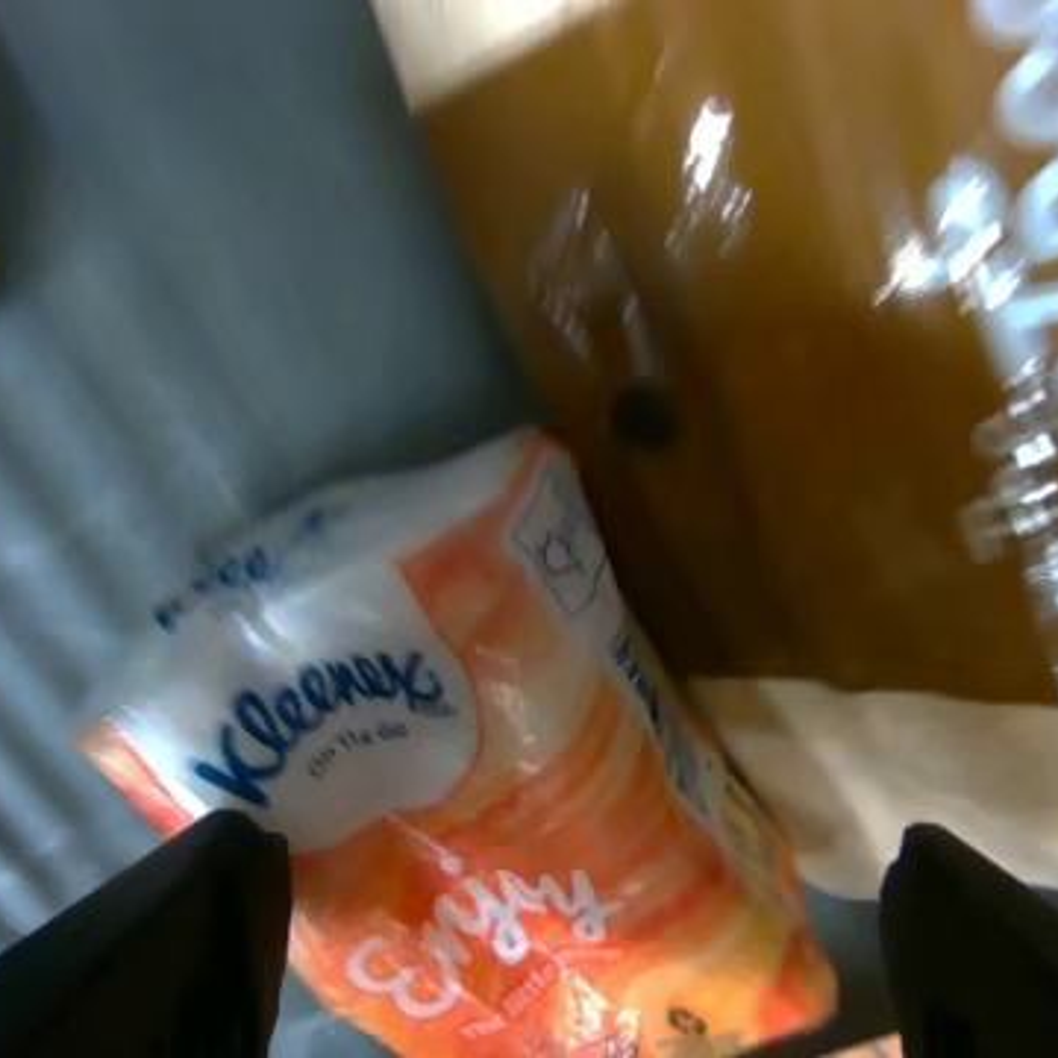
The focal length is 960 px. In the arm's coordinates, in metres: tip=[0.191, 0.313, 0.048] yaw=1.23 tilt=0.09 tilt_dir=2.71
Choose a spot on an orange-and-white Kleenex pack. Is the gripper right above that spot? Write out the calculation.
Orange-and-white Kleenex pack: at (389, 689)
Spot straight below the gripper: (565, 869)
Gap right in the image ≈ -0.016 m
Gap up in the image ≈ 0.022 m
Image right, in the arm's axes = (cos(yaw), sin(yaw)) = (cos(1.23), sin(1.23)) = (0.334, 0.942)
Image up, in the arm's axes = (-sin(yaw), cos(yaw)) = (-0.942, 0.334)
Move = gap right × image right + gap up × image up = -0.016 × (0.334, 0.942) + 0.022 × (-0.942, 0.334) = (-0.026, -0.008) m
New position = tip + move = (0.191, 0.313) + (-0.026, -0.008) = (0.165, 0.305) m
Length of the move = √((-0.026)² + (-0.008)²) = 0.027 m
Lined up (within 0.02 m)? 0.027 ≥ 0.02, so no
